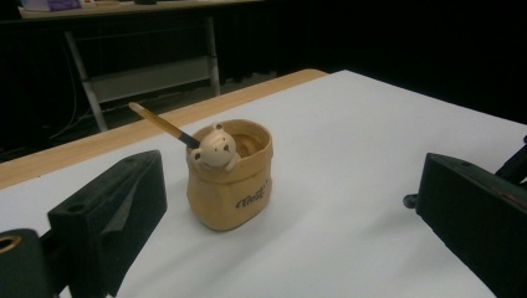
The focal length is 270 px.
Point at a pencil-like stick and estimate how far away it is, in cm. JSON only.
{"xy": [155, 121], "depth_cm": 20.1}
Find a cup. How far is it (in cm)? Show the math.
Pixel: (228, 189)
Endpoints: (189, 175), (270, 175)
Apparent size = 270 - 189 = 81 px
Physical size ≈ 7.2 cm
Distance = focal length · physical size / apparent size = 270 · 7.2 / 81 = 24.0 cm
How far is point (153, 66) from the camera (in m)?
1.617
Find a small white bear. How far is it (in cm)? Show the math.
Pixel: (214, 154)
Endpoints: (205, 167), (231, 136)
Apparent size = √((231 - 205)² + (167 - 136)²) = 40 px
Physical size ≈ 3.0 cm
Distance = focal length · physical size / apparent size = 270 · 3.0 / 40 = 20.2 cm
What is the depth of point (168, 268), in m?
0.222
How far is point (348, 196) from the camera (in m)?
0.294
